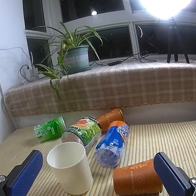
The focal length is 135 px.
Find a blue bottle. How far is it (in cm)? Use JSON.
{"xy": [112, 145], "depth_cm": 29.3}
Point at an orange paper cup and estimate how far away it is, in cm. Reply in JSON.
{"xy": [136, 180], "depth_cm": 20.2}
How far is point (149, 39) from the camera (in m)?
1.014
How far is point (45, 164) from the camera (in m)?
0.347
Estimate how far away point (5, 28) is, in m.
0.536
